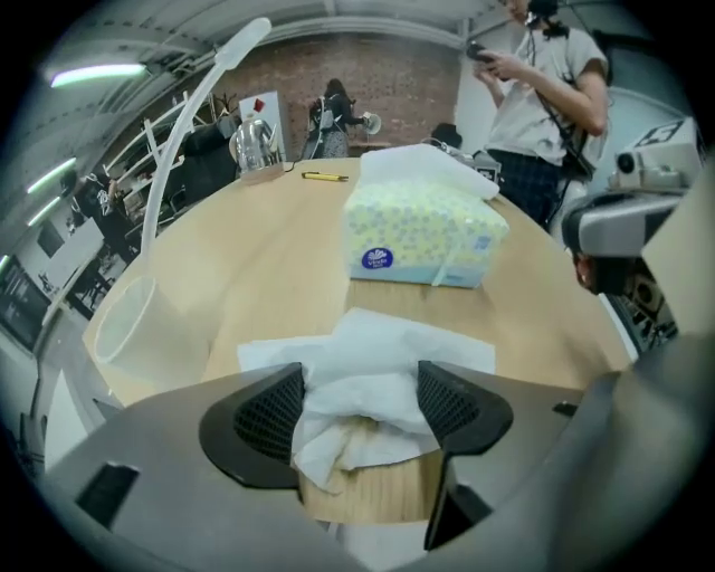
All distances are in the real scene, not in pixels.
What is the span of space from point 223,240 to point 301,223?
140mm

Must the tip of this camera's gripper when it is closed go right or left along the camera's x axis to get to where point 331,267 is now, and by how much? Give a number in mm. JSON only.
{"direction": "left", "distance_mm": 43}

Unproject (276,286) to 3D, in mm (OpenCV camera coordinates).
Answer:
(-92, 2, 170)

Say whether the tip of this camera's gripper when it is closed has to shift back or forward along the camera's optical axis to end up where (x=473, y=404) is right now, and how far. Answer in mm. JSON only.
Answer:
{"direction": "back", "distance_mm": 61}

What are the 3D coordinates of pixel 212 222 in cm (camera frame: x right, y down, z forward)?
(-33.3, -13.7, 29.1)

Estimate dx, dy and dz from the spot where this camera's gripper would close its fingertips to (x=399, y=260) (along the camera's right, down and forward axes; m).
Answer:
(0.027, -0.076, 0.046)

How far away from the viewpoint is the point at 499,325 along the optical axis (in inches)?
5.41

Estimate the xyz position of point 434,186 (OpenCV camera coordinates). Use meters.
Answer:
(0.064, -0.089, 0.133)

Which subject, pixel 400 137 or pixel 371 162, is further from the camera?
pixel 400 137

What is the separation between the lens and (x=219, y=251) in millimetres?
216

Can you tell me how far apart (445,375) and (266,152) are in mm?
683

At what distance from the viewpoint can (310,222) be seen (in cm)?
26.2

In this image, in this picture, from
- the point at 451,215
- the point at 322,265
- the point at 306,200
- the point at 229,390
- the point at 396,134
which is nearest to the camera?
the point at 229,390

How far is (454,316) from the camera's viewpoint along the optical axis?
0.480 ft

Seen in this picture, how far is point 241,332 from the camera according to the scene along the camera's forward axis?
0.434 feet

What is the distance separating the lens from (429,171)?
0.439ft

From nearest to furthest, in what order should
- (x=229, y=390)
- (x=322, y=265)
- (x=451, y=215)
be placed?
1. (x=229, y=390)
2. (x=451, y=215)
3. (x=322, y=265)

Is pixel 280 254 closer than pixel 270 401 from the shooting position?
No

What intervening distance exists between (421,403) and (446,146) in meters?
0.808

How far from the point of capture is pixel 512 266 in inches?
7.76

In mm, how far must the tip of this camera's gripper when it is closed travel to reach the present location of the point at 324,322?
56

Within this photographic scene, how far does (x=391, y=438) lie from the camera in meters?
0.089

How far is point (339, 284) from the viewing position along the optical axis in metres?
0.173

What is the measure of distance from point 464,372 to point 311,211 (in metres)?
0.317

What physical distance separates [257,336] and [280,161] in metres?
0.617

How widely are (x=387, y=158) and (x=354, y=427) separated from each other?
222 mm
